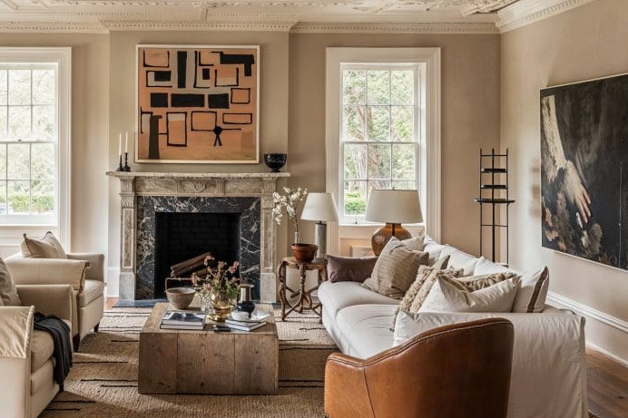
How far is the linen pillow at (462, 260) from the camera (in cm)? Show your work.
Edge pixels: (441, 251), (476, 265)
Real span ~ 24.8 cm
Apparent span = sqrt((476 - 441)**2 + (265 - 251)**2) = 38 px
Focal length ~ 650 px
Depth = focal length * real span / apparent span = 650 * 24.8 / 38 = 424.2 cm
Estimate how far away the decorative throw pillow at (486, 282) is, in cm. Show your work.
Edge pixels: (456, 283), (517, 275)
Real span ~ 32.5 cm
Apparent span = sqrt((517 - 456)**2 + (283 - 275)**2) = 62 px
Depth = focal length * real span / apparent span = 650 * 32.5 / 62 = 340.7 cm
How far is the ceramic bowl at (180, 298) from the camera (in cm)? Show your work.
Edge pixels: (165, 293), (196, 293)
Real span ~ 20.6 cm
Apparent span = 196 - 165 = 31 px
Depth = focal length * real span / apparent span = 650 * 20.6 / 31 = 431.9 cm
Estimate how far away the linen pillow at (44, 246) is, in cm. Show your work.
Edge pixels: (21, 253), (66, 254)
Real span ~ 35.9 cm
Apparent span = sqrt((66 - 21)**2 + (254 - 253)**2) = 45 px
Depth = focal length * real span / apparent span = 650 * 35.9 / 45 = 518.6 cm
